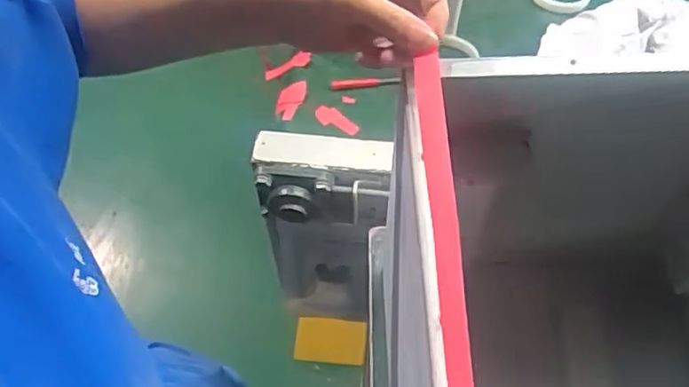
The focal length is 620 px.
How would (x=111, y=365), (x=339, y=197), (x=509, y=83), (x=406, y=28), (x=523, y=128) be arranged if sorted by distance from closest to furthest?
(x=111, y=365), (x=406, y=28), (x=509, y=83), (x=523, y=128), (x=339, y=197)

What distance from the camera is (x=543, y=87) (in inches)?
15.64

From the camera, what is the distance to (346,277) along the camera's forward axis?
0.914m

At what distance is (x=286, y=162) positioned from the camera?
0.722m

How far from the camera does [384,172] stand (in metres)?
0.712

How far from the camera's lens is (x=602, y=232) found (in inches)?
23.46

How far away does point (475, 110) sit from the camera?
0.429 meters

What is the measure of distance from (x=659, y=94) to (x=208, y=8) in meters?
0.307

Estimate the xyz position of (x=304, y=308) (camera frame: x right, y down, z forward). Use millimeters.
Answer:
(-68, 199, 1078)

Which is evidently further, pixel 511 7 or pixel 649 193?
pixel 511 7

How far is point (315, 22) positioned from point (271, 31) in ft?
0.113

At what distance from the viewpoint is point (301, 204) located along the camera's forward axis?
0.727 m

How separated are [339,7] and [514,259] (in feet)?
1.240

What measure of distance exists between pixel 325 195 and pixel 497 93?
0.337 metres

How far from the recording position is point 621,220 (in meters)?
0.582

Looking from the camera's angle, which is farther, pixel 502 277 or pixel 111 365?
pixel 502 277

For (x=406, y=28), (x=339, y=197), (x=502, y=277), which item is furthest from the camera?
(x=339, y=197)

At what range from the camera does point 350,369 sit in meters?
1.321

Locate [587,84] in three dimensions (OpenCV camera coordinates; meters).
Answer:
(0.154, -0.069, 0.396)

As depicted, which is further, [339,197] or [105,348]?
[339,197]

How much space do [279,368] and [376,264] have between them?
2.487 feet

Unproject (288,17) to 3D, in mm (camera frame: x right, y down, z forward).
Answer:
(-34, -108, 380)

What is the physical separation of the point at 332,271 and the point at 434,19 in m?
0.579
